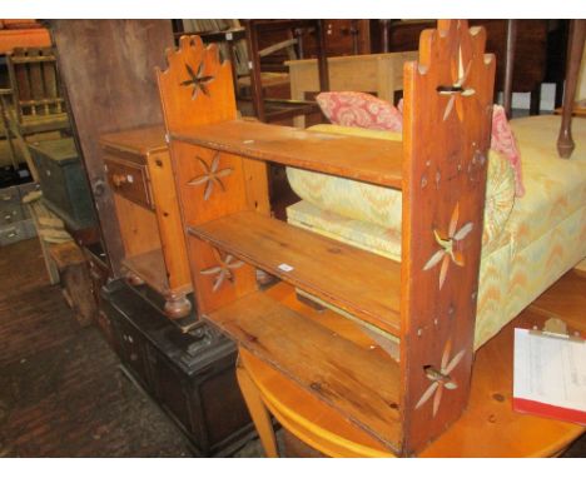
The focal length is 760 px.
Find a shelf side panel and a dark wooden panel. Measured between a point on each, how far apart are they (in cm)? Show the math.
Shelf side panel: at (442, 223), depth ≈ 145.2 cm
Dark wooden panel: at (110, 93), depth ≈ 248.0 cm
Offset in the image plane ≈ 98.9 cm
Depth offset = 248.0 - 145.2 = 102.8 cm
Total distance = sqrt(offset in the image plane^2 + depth offset^2) = sqrt(98.9^2 + 102.8^2) = 142.7 cm
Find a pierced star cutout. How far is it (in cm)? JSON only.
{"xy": [448, 247], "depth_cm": 148.8}
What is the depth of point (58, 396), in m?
2.814
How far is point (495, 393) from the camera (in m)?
1.733
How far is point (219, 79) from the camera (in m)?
2.052
